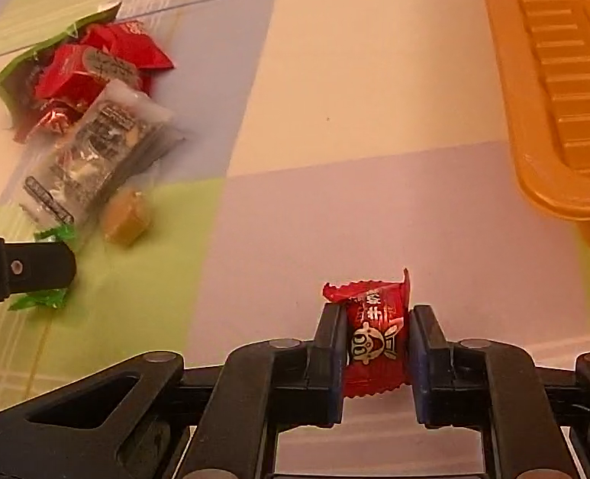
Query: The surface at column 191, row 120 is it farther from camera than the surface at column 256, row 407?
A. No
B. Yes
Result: B
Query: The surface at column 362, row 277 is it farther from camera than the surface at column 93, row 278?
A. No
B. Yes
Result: A
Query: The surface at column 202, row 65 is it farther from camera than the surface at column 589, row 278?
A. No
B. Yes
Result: B
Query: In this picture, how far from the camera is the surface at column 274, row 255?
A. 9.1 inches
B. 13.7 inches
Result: A
